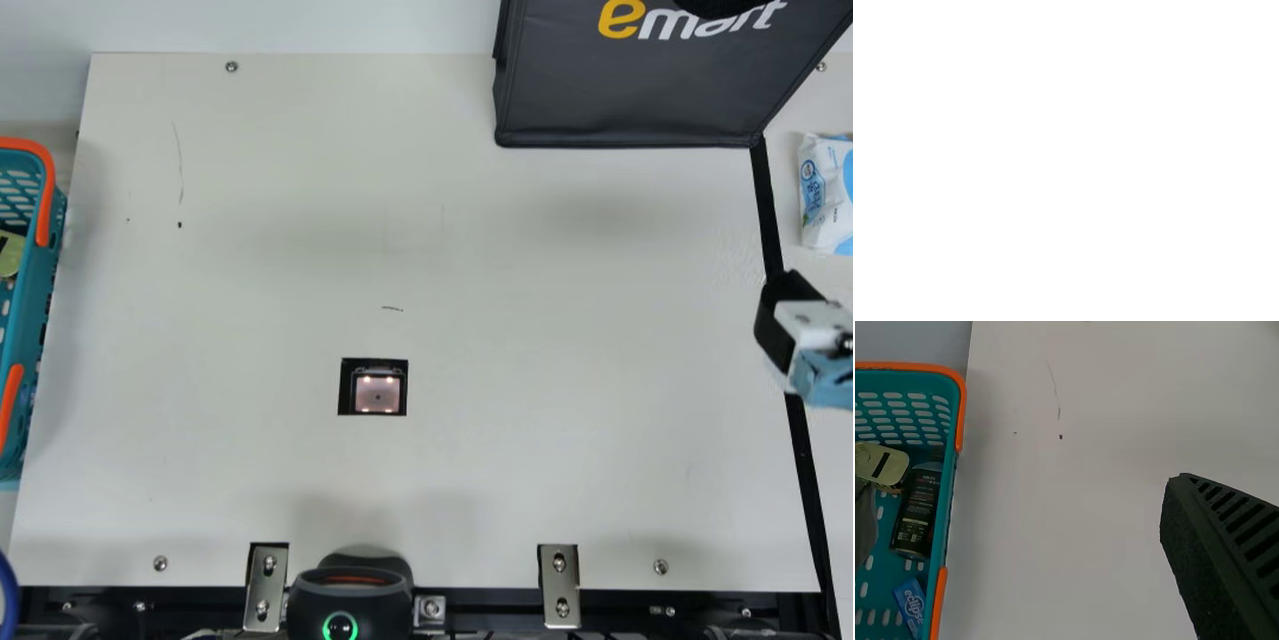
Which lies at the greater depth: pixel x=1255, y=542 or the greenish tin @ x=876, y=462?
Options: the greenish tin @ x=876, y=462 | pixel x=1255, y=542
the greenish tin @ x=876, y=462
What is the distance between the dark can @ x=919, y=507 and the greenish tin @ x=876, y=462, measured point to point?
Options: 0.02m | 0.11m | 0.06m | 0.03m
0.11m
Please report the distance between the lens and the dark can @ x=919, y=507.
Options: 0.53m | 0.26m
0.53m
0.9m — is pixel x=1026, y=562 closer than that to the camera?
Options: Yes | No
Yes
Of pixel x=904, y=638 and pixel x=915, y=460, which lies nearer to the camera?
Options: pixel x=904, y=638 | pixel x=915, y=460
pixel x=904, y=638
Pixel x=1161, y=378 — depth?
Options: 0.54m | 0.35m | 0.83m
0.54m
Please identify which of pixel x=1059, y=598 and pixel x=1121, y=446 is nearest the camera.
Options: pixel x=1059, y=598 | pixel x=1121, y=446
pixel x=1059, y=598
